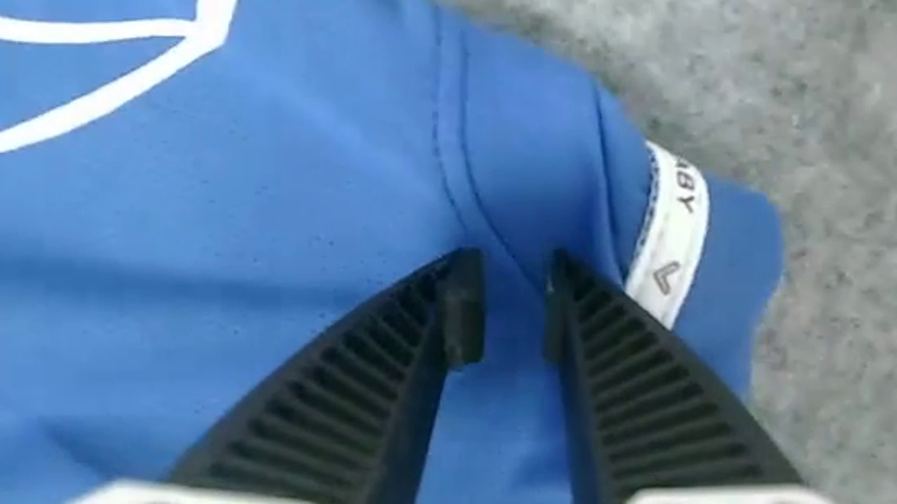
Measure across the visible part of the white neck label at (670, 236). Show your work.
Real span: about 1.1 cm
Opposite edges: (640, 232), (704, 242)
Span in the image = sqrt((704 - 640)^2 + (242 - 232)^2) = 65 px
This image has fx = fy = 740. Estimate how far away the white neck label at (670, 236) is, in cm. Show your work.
Depth = focal length * real span / span in the image = 740 * 1.1 / 65 = 12.5 cm
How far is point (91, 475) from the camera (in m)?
0.123
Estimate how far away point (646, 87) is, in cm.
12.7
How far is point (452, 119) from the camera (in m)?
0.119
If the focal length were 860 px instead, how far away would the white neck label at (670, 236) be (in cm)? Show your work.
Depth = focal length * real span / span in the image = 860 * 1.1 / 65 = 14.6 cm
